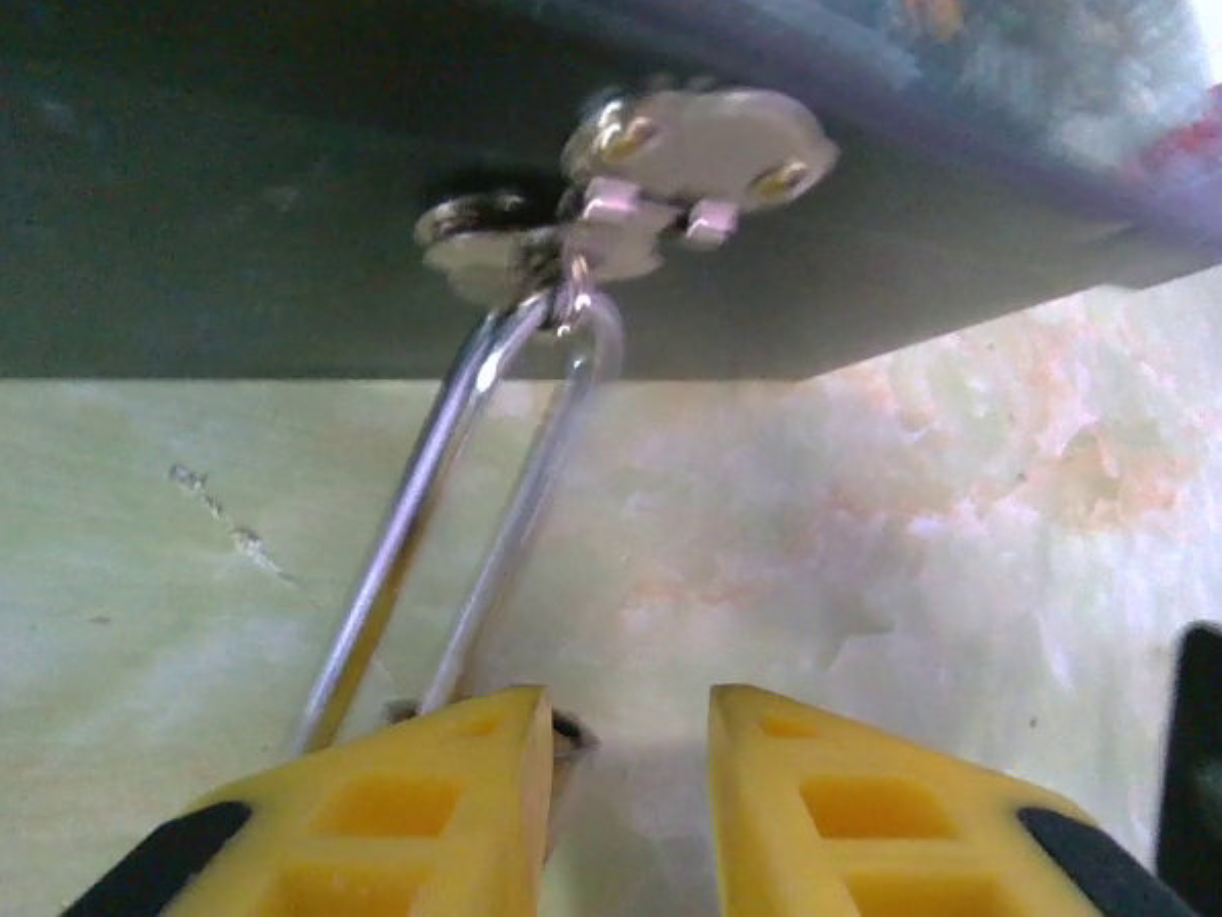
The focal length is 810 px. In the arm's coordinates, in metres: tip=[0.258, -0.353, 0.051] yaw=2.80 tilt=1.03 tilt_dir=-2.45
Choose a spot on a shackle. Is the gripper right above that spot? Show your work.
Shackle: pixel (466, 530)
Spot straight below the gripper: (471, 676)
Error right in the picture ~ -0.004 m
Error up in the picture ~ 0.022 m
Picture right, in the arm's axes = (cos(yaw), sin(yaw)) = (cos(2.80), sin(2.80)) = (-0.942, 0.335)
Picture up, in the arm's axes = (-sin(yaw), cos(yaw)) = (-0.335, -0.942)
Move = error right * picture right + error up * picture up = -0.004 * (-0.942, 0.335) + 0.022 * (-0.335, -0.942) = (-0.004, -0.022) m
New position = tip + move = (0.258, -0.353) + (-0.004, -0.022) = (0.254, -0.375) m
Distance to move = sqrt((-0.004)**2 + (-0.022)**2) = 0.022 m
Lined up (within 0.02 m)? 0.022 >= 0.02, so no
